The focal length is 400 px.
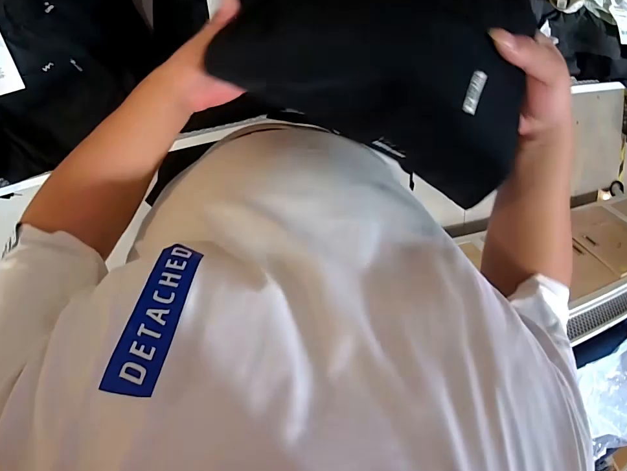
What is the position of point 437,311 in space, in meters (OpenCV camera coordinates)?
(0.091, 0.055, 0.278)

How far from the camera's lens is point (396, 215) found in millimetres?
346

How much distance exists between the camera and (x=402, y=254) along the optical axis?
1.041 feet

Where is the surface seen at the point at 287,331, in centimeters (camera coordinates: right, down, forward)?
(-1.5, 6.0, 24.4)

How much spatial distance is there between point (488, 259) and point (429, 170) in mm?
153

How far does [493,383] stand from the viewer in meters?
0.23

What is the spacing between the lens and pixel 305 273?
0.937ft

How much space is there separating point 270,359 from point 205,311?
0.05m

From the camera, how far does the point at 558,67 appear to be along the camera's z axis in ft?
0.82

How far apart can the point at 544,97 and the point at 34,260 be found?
1.462ft

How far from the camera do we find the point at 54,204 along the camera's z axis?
32.3 centimetres

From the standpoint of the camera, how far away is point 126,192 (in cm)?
36.9

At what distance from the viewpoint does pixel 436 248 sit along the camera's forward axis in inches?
12.89

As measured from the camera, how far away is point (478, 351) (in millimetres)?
253

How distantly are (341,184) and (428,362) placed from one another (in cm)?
17.2

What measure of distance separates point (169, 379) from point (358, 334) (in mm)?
122

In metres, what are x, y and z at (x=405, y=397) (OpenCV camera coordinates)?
(0.059, 0.097, 0.224)
